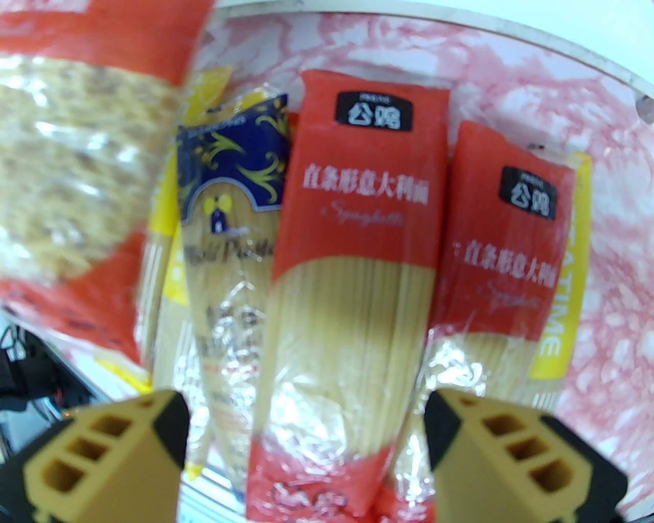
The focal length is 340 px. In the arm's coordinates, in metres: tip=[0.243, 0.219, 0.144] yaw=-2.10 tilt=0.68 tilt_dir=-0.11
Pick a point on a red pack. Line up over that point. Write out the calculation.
Red pack: at (357, 229)
Spot straight below the gripper: (357, 367)
Gap right in the image ≈ 0.002 m
Gap up in the image ≈ 0.066 m
Image right, in the arm's axes = (cos(yaw), sin(yaw)) = (cos(-2.10), sin(-2.10)) = (-0.505, -0.863)
Image up, in the arm's axes = (-sin(yaw), cos(yaw)) = (0.863, -0.505)
Move = gap right * image right + gap up * image up = 0.002 * (-0.505, -0.863) + 0.066 * (0.863, -0.505) = (0.056, -0.035) m
New position = tip + move = (0.243, 0.219) + (0.056, -0.035) = (0.299, 0.184) m
Length of the move = sqrt(0.056^2 + (-0.035)^2) = 0.066 m
Lined up to begin with (within 0.02 m)? 0.066 >= 0.02, so no
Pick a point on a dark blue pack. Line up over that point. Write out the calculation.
Dark blue pack: at (230, 168)
Spot straight below the gripper: (357, 367)
Gap right in the image ≈ -0.069 m
Gap up in the image ≈ 0.107 m
Image right, in the arm's axes = (cos(yaw), sin(yaw)) = (cos(-2.10), sin(-2.10)) = (-0.505, -0.863)
Image up, in the arm's axes = (-sin(yaw), cos(yaw)) = (0.863, -0.505)
Move = gap right * image right + gap up * image up = -0.069 * (-0.505, -0.863) + 0.107 * (0.863, -0.505) = (0.127, 0.006) m
New position = tip + move = (0.243, 0.219) + (0.127, 0.006) = (0.370, 0.225) m
Length of the move = sqrt(0.127^2 + 0.006^2) = 0.127 m
Lined up to begin with (within 0.02 m)? 0.127 >= 0.02, so no
